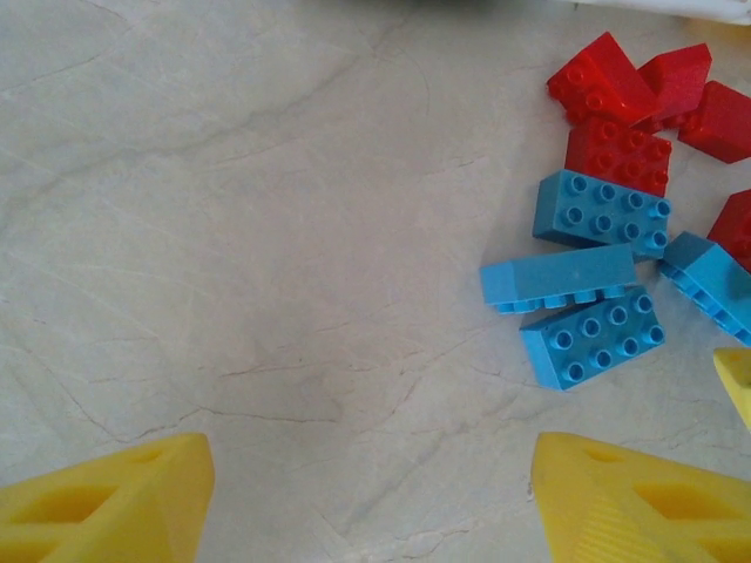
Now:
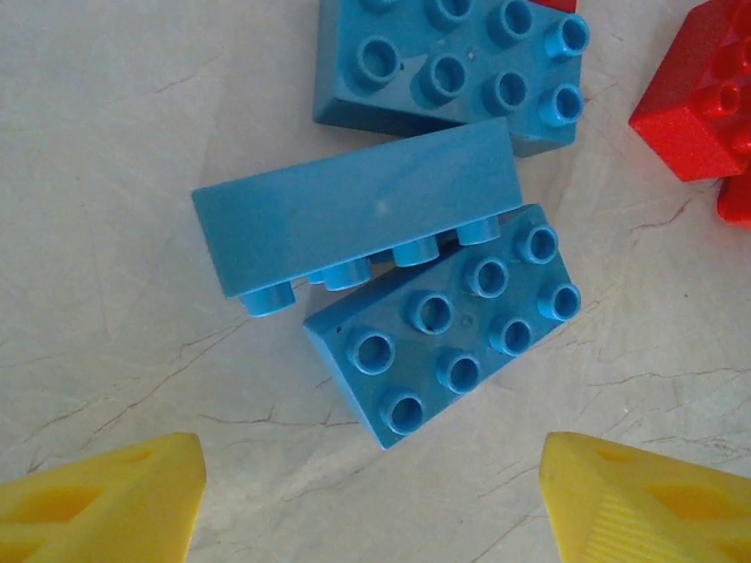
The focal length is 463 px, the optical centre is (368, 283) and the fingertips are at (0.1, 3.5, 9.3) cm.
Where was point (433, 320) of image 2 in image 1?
[590, 330]
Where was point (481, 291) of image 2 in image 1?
[613, 321]
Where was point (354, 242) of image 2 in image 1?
[563, 287]
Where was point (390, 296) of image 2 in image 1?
[571, 316]
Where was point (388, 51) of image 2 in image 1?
[578, 212]
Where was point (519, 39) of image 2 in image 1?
[636, 209]
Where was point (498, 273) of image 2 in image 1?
[622, 314]
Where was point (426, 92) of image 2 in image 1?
[592, 229]
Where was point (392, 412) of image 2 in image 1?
[569, 369]
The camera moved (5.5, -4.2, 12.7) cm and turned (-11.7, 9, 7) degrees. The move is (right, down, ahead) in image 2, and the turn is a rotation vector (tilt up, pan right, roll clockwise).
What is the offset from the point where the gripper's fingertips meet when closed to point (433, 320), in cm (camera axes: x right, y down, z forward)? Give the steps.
Match in image 1: (590, 330)
Lens distortion: small
With the camera's turn undone = (590, 330) rotated by (11.7, -9, -7) degrees = (505, 213)
Disparity in y = 213 − 320 = -107 px
Pixels from centre = 213 − 283 = -70 px
Depth = (focal length × move down − pixels from centre × move ahead) ÷ disparity = (463 × (-4.2) − (-70) × 12.7) ÷ (-107) = (-1944.6 − (-889)) ÷ (-107) = -1055.6 ÷ (-107) = 9.9 cm
Right of the camera = (x − centre x) × depth ÷ focal length = (433 − 368) × 9.9 ÷ 463 = 1.4 cm
Down from the camera = (y − centre y) × depth ÷ focal length = (320 − 283) × 9.9 ÷ 463 = 0.8 cm
From the fingertips = (right, down, depth) − fingertips = (1.4, 0.8, 9.9) − (0.1, 3.5, 9.3) = (1.3, -2.7, 0.6) cm
Between the fingers? no
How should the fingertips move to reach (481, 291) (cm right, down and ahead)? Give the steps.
Match in image 1: (613, 321)
Lens distortion: small
With the camera's turn undone = (613, 321) rotated by (11.7, -9, -7) degrees = (525, 202)
Disparity in y = 202 − 291 = -89 px
Pixels from centre = 202 − 283 = -81 px
Depth = (focal length × move down − pixels from centre × move ahead) ÷ disparity = (463 × (-4.2) − (-81) × 12.7) ÷ (-89) = (-1944.6 − (-1028.7)) ÷ (-89) = -915.9 ÷ (-89) = 10.3 cm
Right of the camera = (x − centre x) × depth ÷ focal length = (481 − 368) × 10.3 ÷ 463 = 2.5 cm
Down from the camera = (y − centre y) × depth ÷ focal length = (291 − 283) × 10.3 ÷ 463 = 0.2 cm
From the fingertips = (right, down, depth) − fingertips = (2.5, 0.2, 10.3) − (0.1, 3.5, 9.3) = (2.4, -3.3, 1.0) cm
Between the fingers? no
